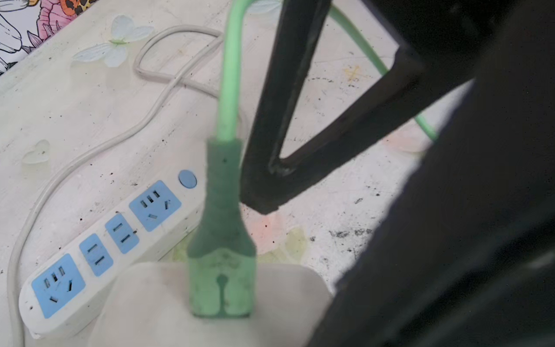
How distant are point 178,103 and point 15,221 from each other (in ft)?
0.674

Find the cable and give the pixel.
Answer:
(229, 70)

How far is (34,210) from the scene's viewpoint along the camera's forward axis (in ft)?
0.809

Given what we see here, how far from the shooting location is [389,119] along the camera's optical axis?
102mm

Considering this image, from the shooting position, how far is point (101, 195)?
0.264 metres

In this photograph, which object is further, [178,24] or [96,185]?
[178,24]

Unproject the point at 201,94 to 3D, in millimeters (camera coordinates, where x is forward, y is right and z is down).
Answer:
(336, -91, -85)

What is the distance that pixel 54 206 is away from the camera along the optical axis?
0.255 meters

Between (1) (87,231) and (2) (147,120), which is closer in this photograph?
(1) (87,231)

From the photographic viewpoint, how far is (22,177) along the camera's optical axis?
272mm

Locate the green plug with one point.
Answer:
[222, 259]

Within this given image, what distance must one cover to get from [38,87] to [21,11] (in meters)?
0.146

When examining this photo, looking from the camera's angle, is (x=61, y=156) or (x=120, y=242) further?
(x=61, y=156)

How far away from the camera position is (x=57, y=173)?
0.275 meters

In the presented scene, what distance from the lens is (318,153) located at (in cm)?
10.0

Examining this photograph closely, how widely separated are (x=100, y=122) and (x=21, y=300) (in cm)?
19.7

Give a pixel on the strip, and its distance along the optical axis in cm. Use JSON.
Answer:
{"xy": [107, 250], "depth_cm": 20.7}

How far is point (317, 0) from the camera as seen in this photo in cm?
8.0

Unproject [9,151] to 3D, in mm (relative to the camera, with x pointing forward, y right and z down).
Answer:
(291, -311, -25)

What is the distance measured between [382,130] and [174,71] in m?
0.323
